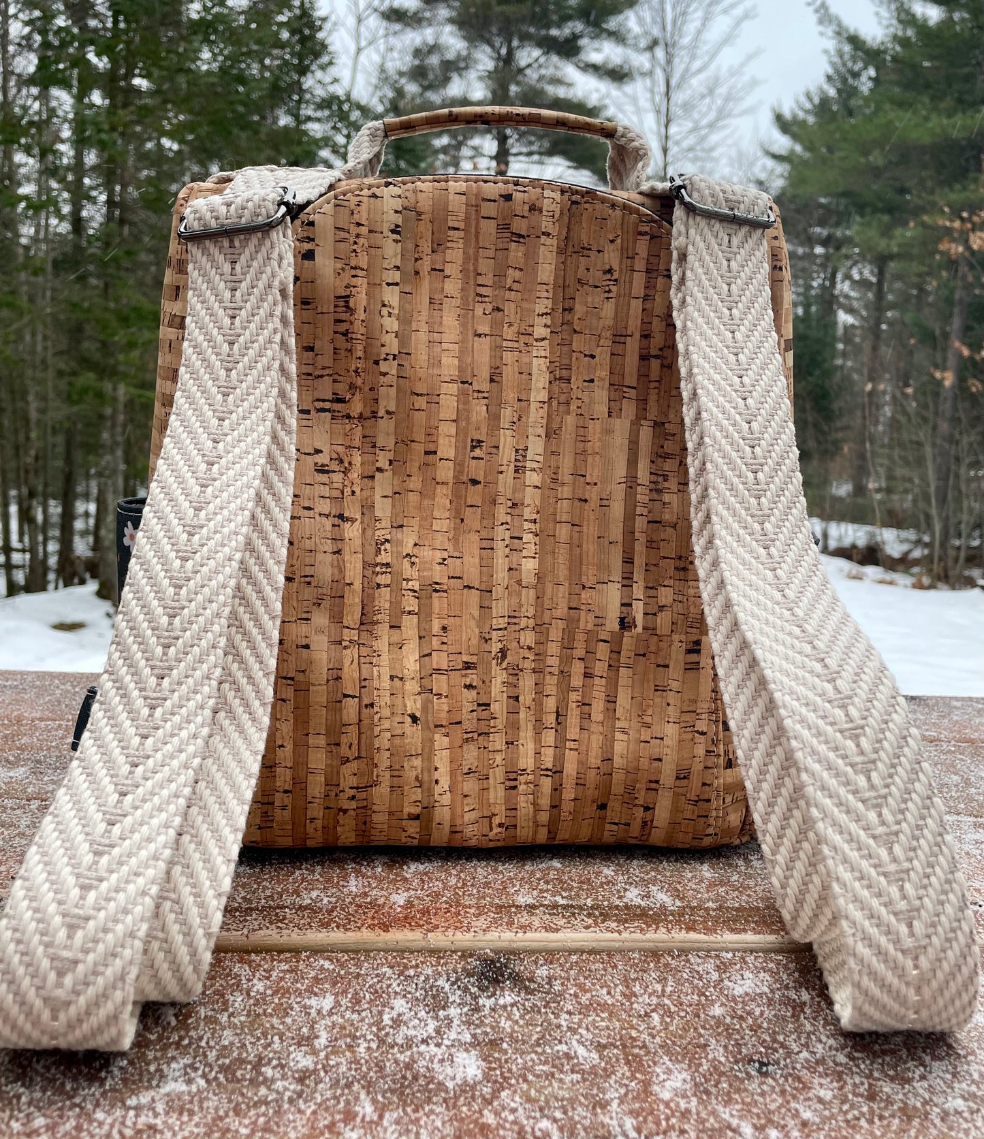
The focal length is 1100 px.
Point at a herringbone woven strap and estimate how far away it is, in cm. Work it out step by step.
Position in the image: (809, 668)
Edge pixels: (689, 184), (906, 1027)
Span in the image = √((906 - 689)² + (1027 - 184)²) = 870 px
Actual span ≈ 29.8 cm
Distance = focal length · actual span / span in the image = 1100 · 29.8 / 870 = 37.7 cm
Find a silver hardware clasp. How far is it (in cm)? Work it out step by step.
Position in the image: (244, 225)
Edge pixels: (180, 238), (294, 204)
Span in the image = √((294 - 180)² + (238 - 204)²) = 119 px
Actual span ≈ 4.6 cm
Distance = focal length · actual span / span in the image = 1100 · 4.6 / 119 = 42.5 cm
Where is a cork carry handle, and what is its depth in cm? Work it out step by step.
Position in the image: (427, 121)
Edge pixels: (363, 128), (648, 143)
Span in the image = √((648 - 363)² + (143 - 128)²) = 285 px
Actual span ≈ 13.1 cm
Distance = focal length · actual span / span in the image = 1100 · 13.1 / 285 = 50.6 cm
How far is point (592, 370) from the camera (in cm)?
45.5
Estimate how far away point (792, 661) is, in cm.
38.2
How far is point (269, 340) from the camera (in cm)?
42.1
